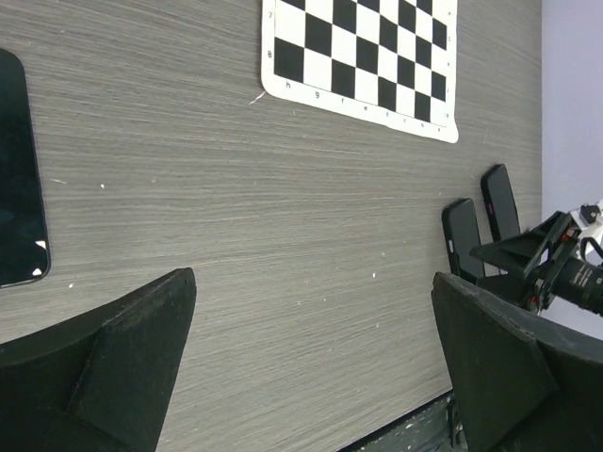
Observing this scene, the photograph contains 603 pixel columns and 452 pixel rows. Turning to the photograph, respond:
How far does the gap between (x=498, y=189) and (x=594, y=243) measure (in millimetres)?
175

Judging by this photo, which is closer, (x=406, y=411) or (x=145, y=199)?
(x=145, y=199)

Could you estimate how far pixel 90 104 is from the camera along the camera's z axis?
0.964 feet

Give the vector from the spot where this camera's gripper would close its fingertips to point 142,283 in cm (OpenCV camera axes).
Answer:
(-12.5, 2.6, 16.8)

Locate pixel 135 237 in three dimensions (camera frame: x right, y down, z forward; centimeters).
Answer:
(-12.6, 0.9, 31.4)

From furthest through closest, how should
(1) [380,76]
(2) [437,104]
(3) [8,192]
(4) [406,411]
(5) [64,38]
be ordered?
(2) [437,104]
(4) [406,411]
(1) [380,76]
(5) [64,38]
(3) [8,192]

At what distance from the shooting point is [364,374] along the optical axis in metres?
0.475

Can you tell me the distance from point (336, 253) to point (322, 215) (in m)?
0.047

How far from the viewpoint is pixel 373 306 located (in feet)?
1.585

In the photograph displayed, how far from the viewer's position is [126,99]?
0.309 m

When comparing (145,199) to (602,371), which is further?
(145,199)

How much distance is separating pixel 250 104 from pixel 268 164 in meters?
0.056

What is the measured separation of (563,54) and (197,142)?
80.0 cm

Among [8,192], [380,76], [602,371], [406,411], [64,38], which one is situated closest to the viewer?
[602,371]

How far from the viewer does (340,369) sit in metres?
0.450

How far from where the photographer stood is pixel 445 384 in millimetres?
582

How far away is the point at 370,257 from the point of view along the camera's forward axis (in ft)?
1.571

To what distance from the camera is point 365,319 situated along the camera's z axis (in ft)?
1.555

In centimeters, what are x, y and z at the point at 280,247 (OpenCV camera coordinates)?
(-2.0, 2.1, 39.7)

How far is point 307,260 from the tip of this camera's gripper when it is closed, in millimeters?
270

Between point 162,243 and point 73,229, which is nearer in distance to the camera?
point 73,229

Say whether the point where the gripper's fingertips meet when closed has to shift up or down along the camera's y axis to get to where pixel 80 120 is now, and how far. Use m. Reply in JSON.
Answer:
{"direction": "up", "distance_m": 0.093}

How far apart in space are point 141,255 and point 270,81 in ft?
0.651

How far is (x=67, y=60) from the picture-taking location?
285 mm

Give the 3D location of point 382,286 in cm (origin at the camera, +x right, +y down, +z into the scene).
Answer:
(9.9, 7.4, 49.2)

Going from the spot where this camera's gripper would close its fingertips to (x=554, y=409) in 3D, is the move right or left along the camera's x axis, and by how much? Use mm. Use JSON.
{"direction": "right", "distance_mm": 42}

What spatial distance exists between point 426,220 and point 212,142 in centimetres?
32.2
